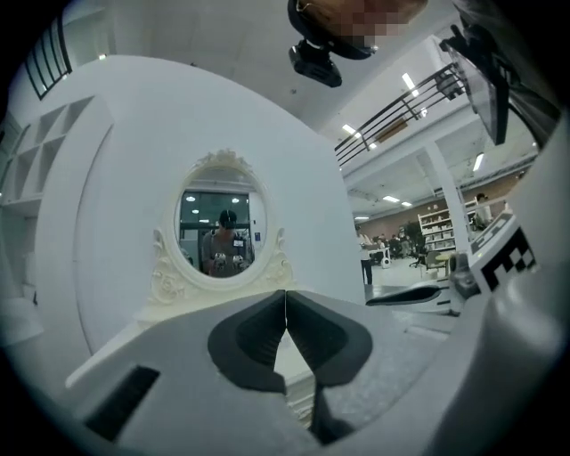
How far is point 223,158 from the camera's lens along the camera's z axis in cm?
64.0

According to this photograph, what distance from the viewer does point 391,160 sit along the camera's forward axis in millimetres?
2149

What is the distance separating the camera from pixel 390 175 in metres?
2.855

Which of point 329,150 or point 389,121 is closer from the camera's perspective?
point 329,150

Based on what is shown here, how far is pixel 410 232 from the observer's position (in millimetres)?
3801

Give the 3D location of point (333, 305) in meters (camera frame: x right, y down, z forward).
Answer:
(0.032, 0.053, 0.079)

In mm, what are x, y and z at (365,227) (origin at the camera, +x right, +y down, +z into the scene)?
(3212, 86, 4922)

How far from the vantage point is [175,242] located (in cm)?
47.8

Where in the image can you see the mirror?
[219,233]

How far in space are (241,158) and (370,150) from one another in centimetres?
307.0

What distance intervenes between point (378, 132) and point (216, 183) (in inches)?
144.71

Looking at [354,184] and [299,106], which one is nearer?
[354,184]

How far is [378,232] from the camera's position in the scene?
476.0cm

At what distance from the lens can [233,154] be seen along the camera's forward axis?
0.651m

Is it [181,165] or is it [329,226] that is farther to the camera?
[329,226]

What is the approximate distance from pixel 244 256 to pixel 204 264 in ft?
0.636

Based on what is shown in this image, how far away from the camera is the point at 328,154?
1.192 m
